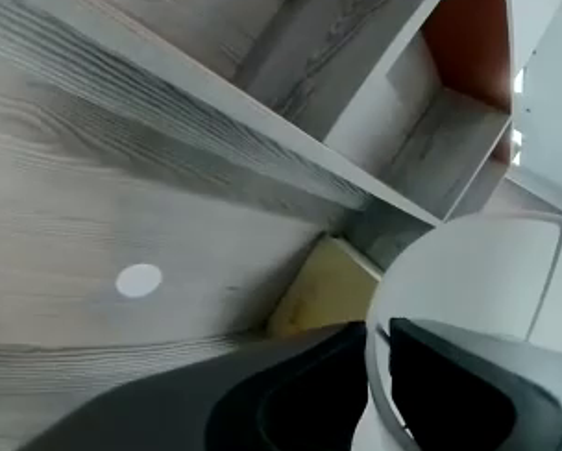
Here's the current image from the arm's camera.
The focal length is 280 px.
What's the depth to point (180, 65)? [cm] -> 9.3 centimeters.
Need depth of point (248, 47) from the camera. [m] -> 0.222 meters.
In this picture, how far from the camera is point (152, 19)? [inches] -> 6.9 inches.
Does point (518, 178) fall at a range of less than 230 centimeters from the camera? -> No.
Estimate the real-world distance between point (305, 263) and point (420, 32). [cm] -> 39.9 centimeters.
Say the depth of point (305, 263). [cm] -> 47.7 centimeters.
